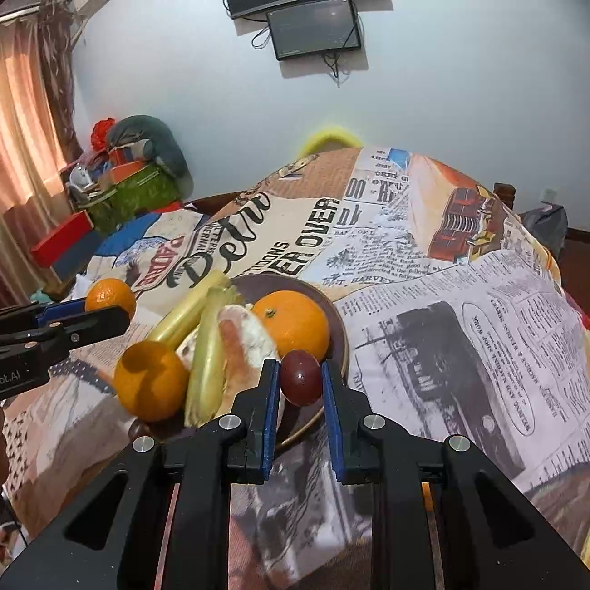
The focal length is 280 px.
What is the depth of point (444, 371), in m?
0.19
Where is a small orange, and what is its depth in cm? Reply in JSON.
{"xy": [107, 292], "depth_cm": 14.8}
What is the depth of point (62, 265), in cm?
79.5
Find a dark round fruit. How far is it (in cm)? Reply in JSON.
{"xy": [301, 385], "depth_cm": 10.7}
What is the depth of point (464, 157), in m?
1.10
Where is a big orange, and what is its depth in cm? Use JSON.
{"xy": [150, 376], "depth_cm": 17.3}
